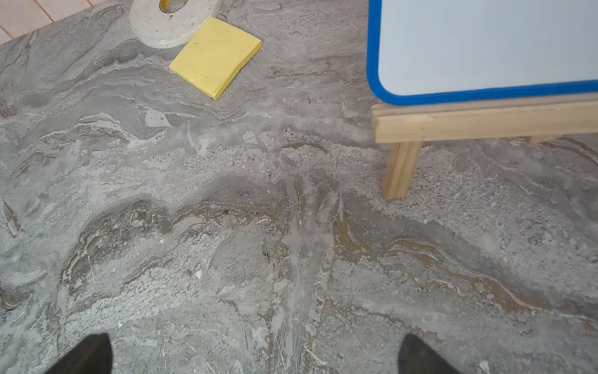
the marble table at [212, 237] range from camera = 26 cm.
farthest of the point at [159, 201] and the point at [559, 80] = The point at [159, 201].
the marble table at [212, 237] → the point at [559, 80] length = 24 cm.
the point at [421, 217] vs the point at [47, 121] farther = The point at [47, 121].
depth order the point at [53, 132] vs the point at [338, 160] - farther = The point at [53, 132].
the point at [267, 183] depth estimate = 27 cm.
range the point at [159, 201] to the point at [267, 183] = 11 cm.
